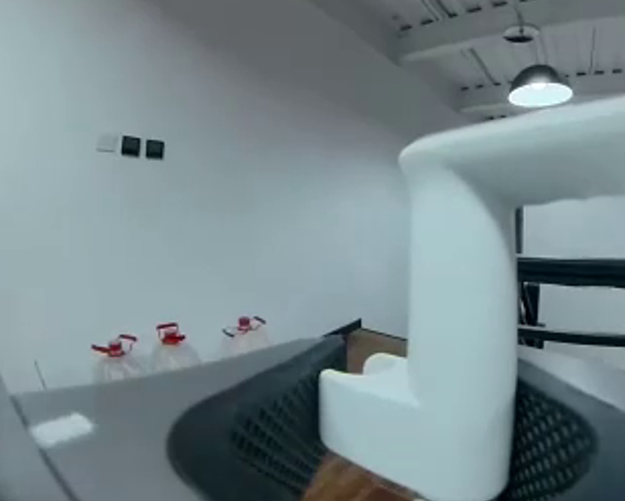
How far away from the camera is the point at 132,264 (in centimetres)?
154.1

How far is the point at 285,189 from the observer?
6.893ft

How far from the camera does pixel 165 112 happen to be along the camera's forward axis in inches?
59.36

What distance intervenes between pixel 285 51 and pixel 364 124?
38.32 inches

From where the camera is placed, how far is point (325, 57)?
2.106 meters

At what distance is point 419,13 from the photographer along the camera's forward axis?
7.325 feet

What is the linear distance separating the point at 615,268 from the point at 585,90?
398.0 centimetres

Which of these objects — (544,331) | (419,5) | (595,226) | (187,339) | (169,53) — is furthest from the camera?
(595,226)

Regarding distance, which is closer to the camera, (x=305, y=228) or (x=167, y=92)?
(x=167, y=92)

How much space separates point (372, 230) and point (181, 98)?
6.179 feet

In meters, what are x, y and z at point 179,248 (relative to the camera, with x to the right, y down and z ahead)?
(-0.708, 0.003, 1.693)

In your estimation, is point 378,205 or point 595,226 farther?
point 595,226

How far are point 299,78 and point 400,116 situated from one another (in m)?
1.370

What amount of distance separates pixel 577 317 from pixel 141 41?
6703 millimetres

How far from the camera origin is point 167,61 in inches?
56.62

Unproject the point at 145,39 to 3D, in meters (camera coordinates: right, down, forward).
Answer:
(-0.919, -0.987, 1.331)

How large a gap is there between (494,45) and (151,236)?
11.880ft

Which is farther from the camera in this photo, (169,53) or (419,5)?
(419,5)

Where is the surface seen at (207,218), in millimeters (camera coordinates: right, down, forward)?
(-588, -168, 1777)

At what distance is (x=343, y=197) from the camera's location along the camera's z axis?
2.493 metres

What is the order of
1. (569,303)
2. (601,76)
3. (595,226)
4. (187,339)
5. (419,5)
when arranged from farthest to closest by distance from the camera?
(569,303), (595,226), (601,76), (419,5), (187,339)

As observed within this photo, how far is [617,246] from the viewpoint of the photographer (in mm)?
3611

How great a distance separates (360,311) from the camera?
280.7 cm
